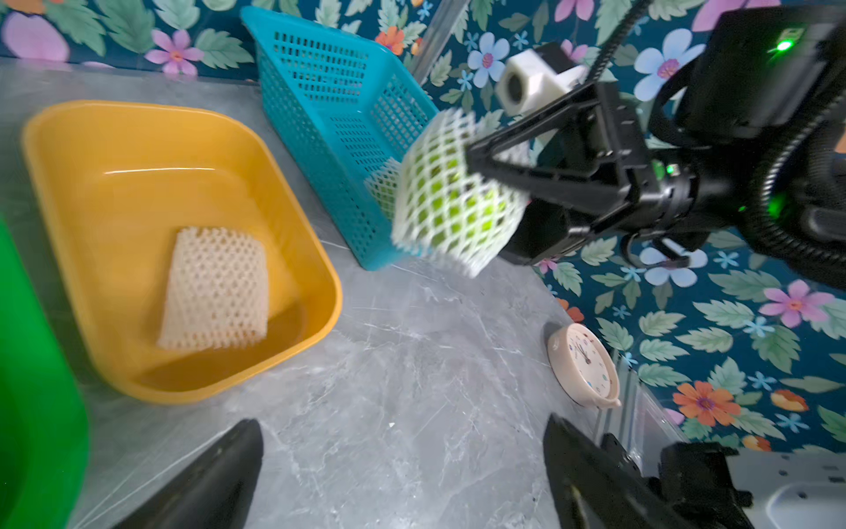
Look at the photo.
To bring the fingertips to the yellow tray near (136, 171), the gripper must move 26.5 centimeters to the left, 3.5 centimeters up and 23.4 centimeters forward.
